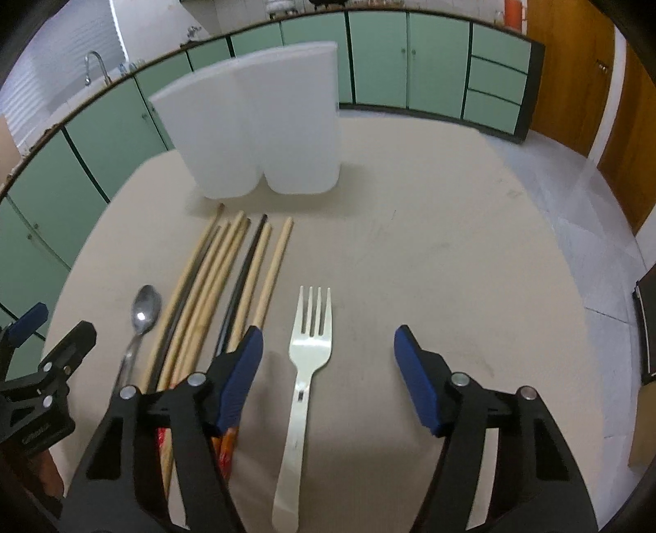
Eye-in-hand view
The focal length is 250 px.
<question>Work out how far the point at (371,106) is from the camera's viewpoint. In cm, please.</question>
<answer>~143.1 centimetres</answer>
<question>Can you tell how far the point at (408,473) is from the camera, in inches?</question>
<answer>~3.5 inches</answer>
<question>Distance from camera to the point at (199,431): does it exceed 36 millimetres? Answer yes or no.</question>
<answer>yes</answer>
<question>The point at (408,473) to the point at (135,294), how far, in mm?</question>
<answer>~237 millimetres</answer>
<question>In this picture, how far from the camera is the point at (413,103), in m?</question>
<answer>~1.296 metres</answer>
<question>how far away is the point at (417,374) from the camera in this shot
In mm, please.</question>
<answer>~86 millimetres</answer>
